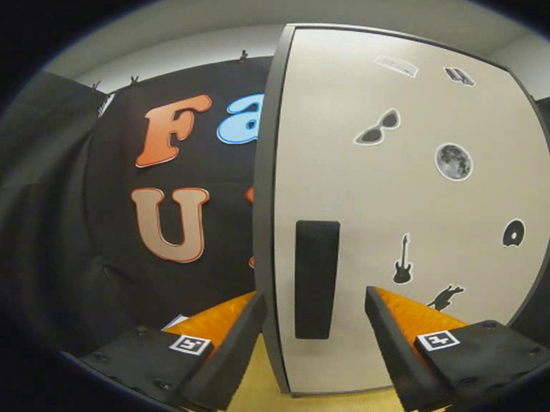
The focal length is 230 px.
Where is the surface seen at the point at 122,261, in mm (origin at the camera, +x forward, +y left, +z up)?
(772, 625, -242)

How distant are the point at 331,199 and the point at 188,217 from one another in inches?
23.59

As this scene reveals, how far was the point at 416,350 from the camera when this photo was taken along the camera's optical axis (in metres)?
0.062

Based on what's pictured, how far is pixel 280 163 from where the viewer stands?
21.4cm

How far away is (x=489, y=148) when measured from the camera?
17.2 cm

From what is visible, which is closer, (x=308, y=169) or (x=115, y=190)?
(x=308, y=169)

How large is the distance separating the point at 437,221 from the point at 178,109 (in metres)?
0.854

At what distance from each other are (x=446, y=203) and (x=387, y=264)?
0.093m

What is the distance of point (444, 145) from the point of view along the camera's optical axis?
0.184 meters

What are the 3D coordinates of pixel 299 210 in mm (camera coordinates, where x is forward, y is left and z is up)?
(214, -22, -4)

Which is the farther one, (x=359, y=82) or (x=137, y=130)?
(x=137, y=130)

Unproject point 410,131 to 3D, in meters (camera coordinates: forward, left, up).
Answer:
(0.191, -0.129, 0.086)

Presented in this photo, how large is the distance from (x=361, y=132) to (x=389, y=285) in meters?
0.176

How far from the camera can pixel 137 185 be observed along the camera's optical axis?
0.754m

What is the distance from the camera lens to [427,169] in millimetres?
190

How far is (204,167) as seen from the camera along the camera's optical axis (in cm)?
70.3

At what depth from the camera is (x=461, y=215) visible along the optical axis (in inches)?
7.27

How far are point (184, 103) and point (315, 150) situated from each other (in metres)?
0.732

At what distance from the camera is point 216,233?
2.282 feet

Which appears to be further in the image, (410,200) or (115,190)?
(115,190)

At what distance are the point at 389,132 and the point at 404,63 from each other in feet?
0.363
